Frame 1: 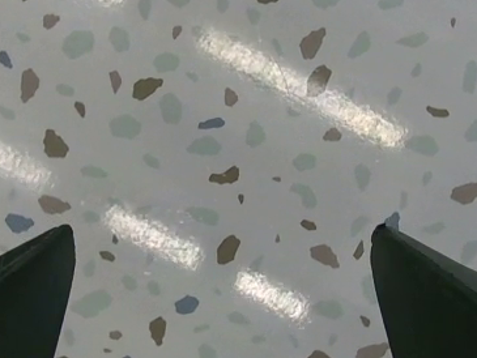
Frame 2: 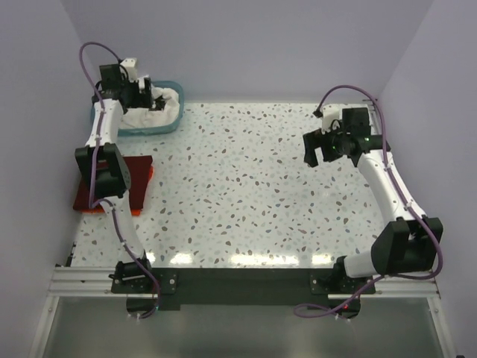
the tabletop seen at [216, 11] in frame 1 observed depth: 31.0 centimetres
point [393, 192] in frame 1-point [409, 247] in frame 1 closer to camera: point [409, 247] in frame 1
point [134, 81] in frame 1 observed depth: 31.6 centimetres
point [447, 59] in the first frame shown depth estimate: 31.2 centimetres
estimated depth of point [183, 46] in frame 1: 31.3 centimetres
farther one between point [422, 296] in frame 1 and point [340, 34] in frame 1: point [340, 34] in frame 1
